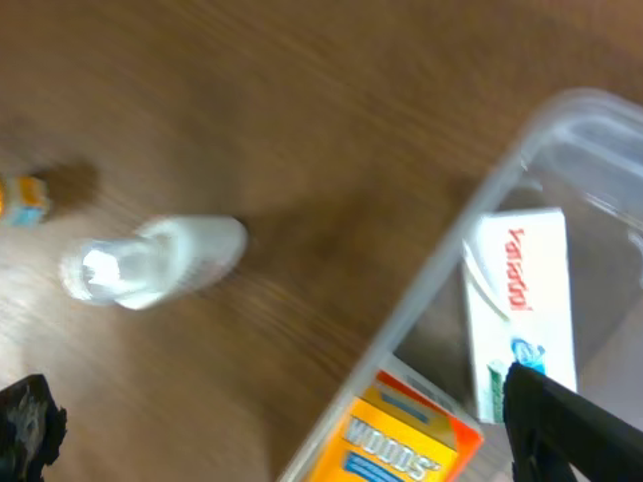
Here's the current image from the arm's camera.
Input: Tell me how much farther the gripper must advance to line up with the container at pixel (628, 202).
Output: 6.7 in in the pointing direction.
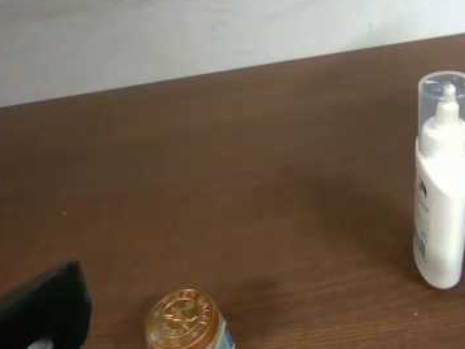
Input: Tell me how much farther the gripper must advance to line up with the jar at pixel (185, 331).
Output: 3.1 in in the pointing direction.
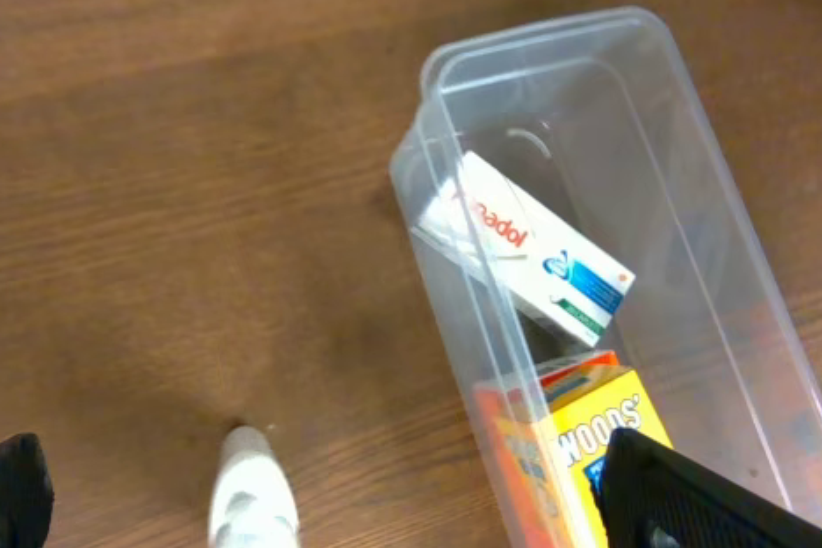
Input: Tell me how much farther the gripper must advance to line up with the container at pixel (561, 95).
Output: 10.6 in in the pointing direction.
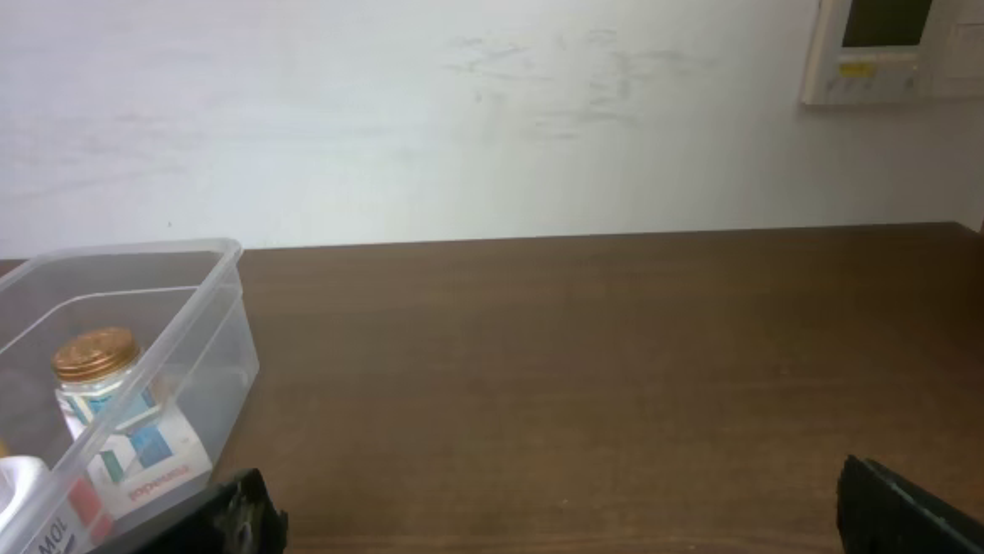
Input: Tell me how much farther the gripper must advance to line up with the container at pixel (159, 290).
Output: 10.9 in in the pointing direction.
